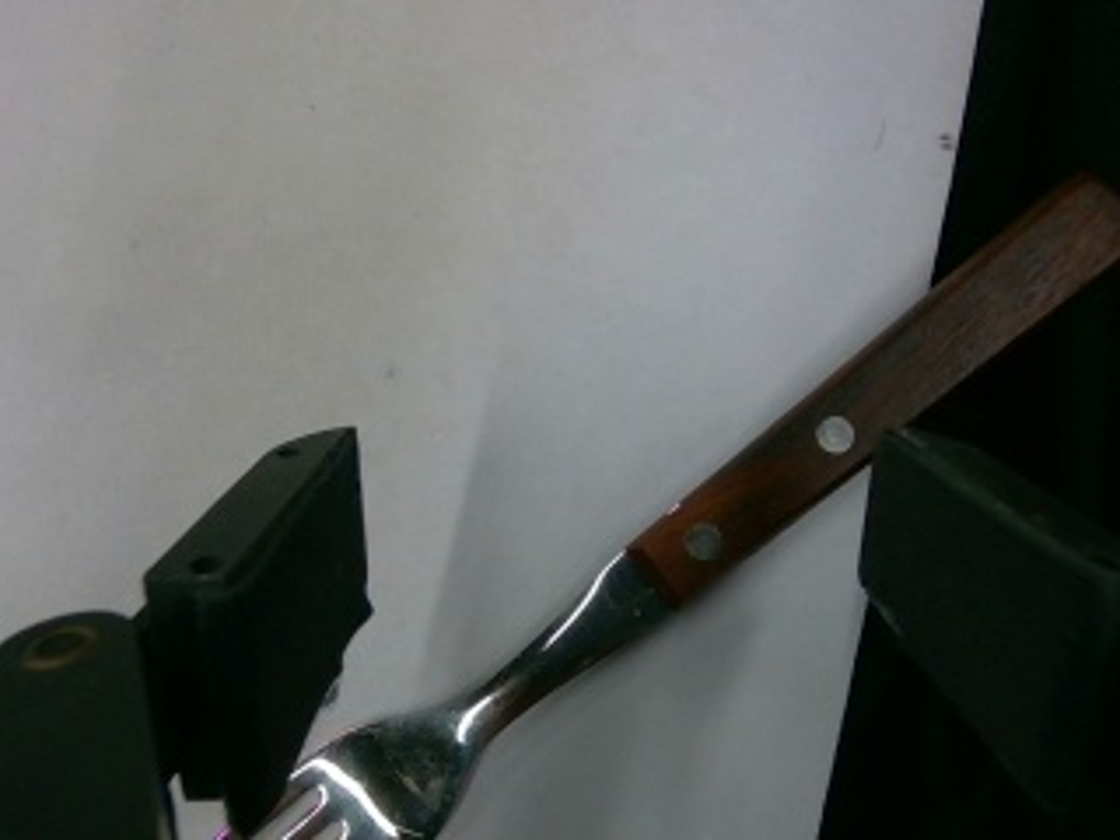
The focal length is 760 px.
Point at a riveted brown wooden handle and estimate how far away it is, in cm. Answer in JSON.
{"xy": [1079, 229], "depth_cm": 12.1}
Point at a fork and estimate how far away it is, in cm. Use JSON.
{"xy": [379, 785], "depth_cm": 12.2}
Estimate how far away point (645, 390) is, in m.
0.132
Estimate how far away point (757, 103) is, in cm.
13.7
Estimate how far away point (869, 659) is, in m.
0.124
